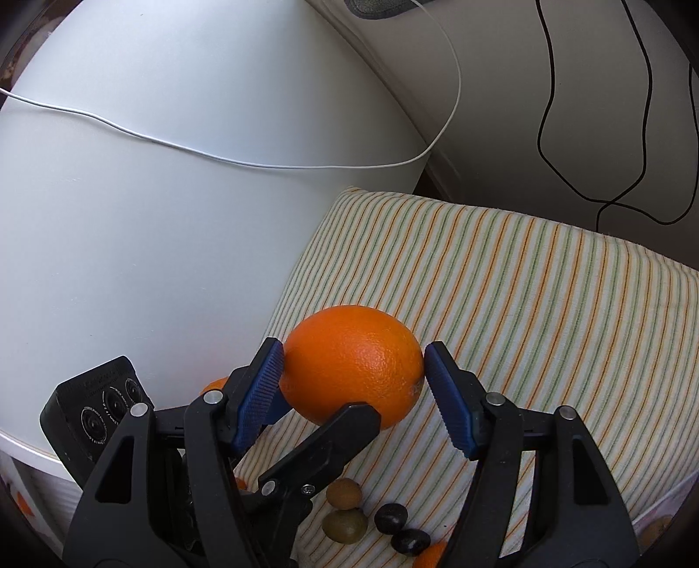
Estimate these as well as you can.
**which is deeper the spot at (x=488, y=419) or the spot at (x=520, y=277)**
the spot at (x=520, y=277)

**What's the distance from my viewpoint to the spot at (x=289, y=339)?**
11.4 cm

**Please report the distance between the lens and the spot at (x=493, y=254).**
14.9 cm

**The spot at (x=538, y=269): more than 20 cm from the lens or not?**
no

